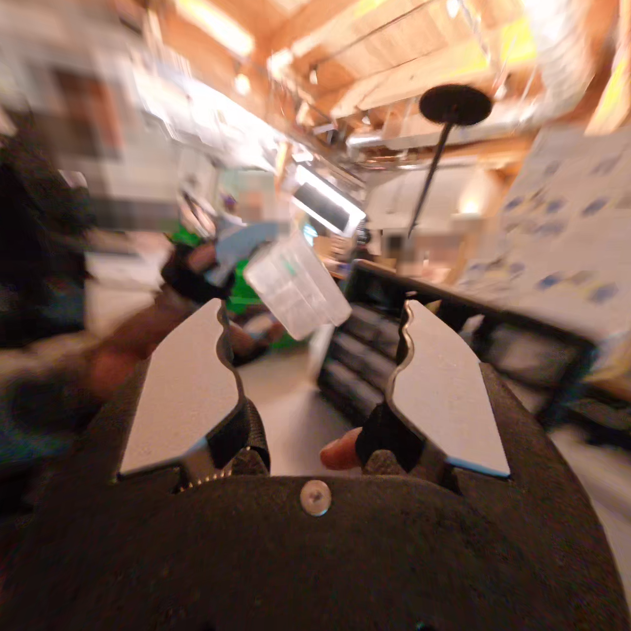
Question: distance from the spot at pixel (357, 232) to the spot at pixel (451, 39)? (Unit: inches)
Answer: About 140.5 inches

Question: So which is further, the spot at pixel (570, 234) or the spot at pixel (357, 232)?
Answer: The spot at pixel (357, 232)

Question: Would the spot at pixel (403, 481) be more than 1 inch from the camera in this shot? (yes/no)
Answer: Yes

